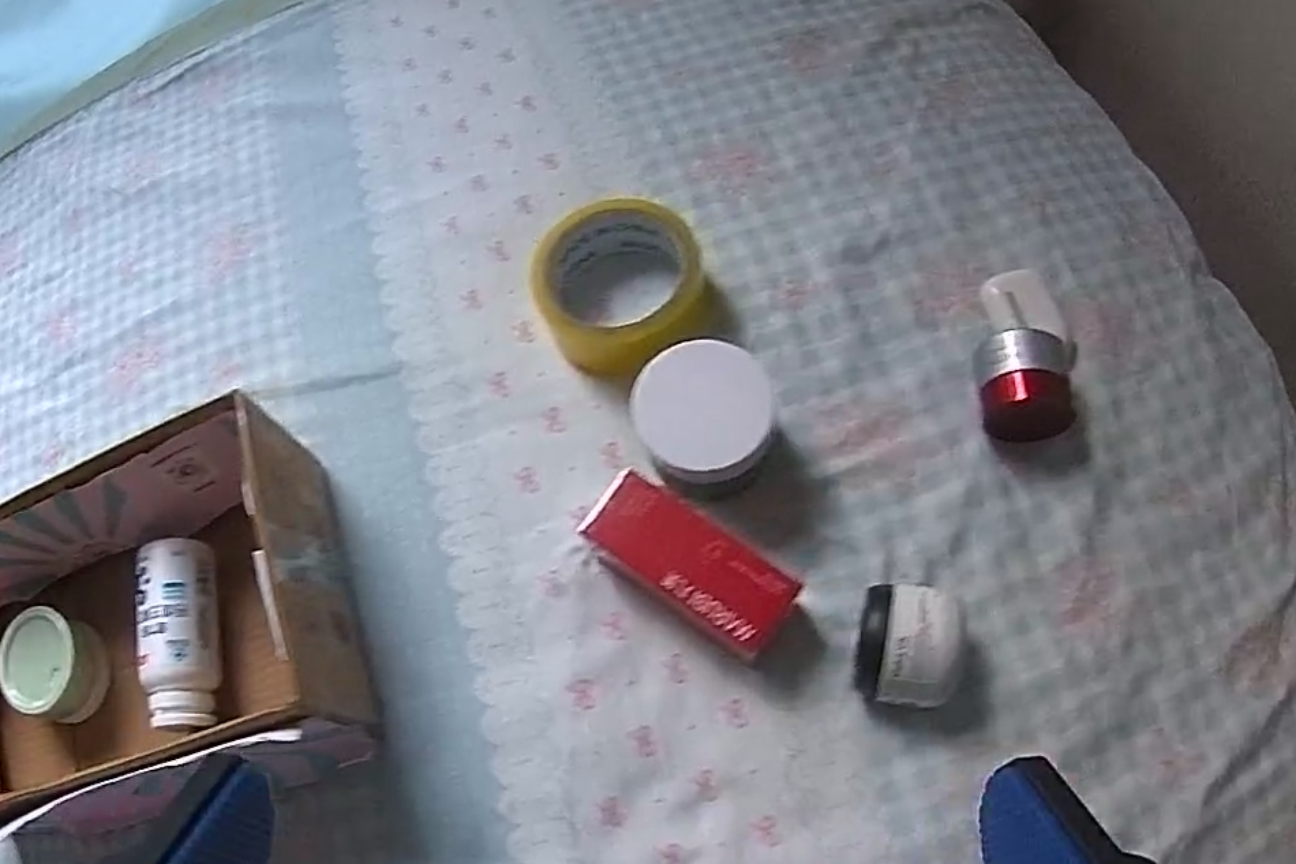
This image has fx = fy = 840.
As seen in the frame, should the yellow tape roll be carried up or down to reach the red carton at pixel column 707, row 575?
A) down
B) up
A
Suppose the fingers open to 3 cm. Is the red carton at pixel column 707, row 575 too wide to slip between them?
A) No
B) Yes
B
